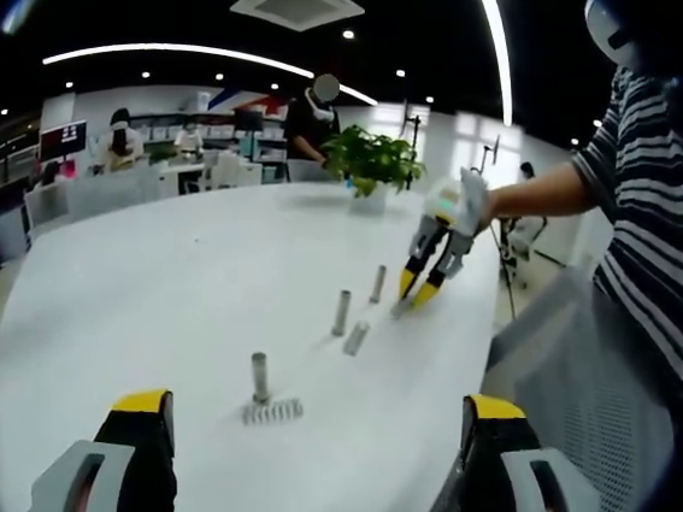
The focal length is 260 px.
the point at (257,417) distance from lens:
0.18m
the point at (517,162) or the point at (383,449) nearer camera:
The point at (383,449)
the point at (183,118) z distance from camera:
3.64m
front-most of the point at (333,186), the point at (274,495):
The point at (274,495)
the point at (511,357) range from camera:
0.29m
straight-line distance the point at (511,357) to the point at (517,162):
4.78m
